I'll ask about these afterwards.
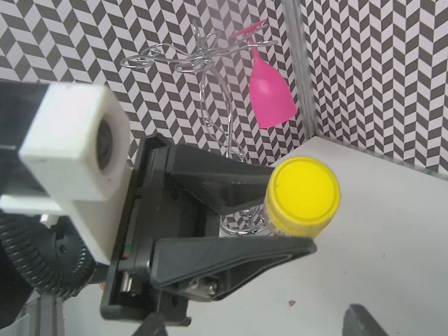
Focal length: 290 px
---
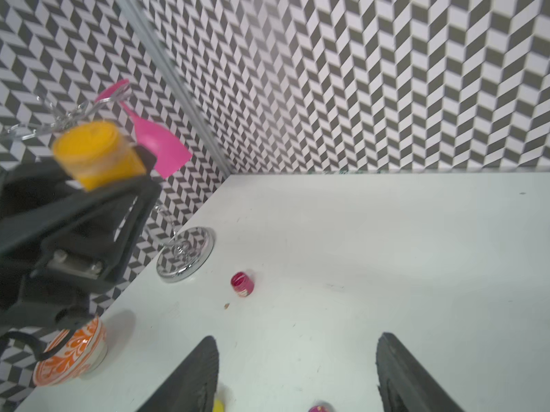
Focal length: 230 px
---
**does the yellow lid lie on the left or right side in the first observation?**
Right

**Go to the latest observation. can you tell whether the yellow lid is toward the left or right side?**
Left

